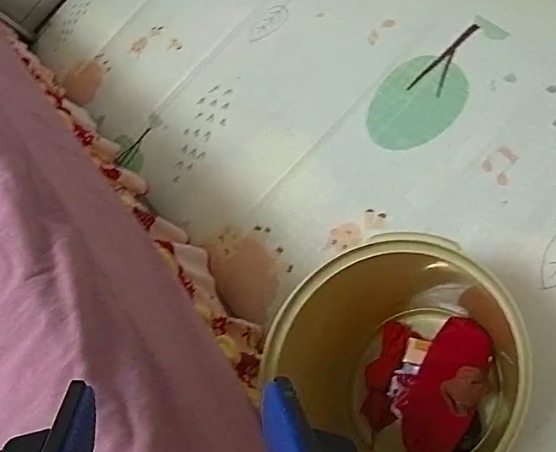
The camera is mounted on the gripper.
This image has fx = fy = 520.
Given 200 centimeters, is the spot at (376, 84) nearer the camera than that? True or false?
True

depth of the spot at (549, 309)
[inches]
Around 26.4 inches

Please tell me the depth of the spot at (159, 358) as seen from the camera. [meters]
Around 0.417 meters

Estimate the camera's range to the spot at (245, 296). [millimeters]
Around 866 millimeters

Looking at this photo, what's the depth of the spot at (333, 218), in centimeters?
Around 85.5 centimeters

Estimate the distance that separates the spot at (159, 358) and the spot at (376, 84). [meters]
Around 0.671 meters

